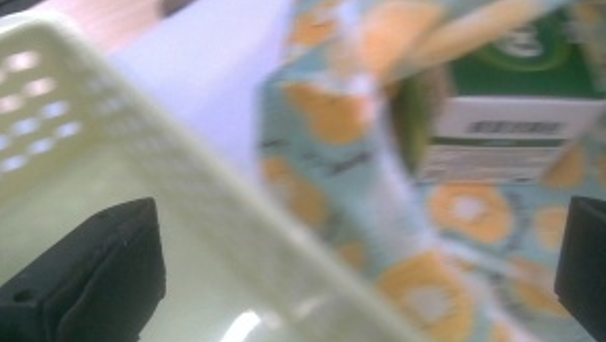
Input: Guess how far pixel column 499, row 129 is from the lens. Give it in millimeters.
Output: ~210 millimeters
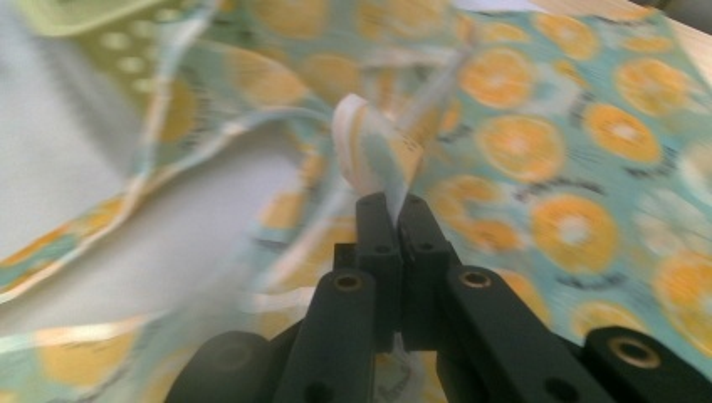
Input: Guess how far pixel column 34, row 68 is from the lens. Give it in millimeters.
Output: ~280 millimeters
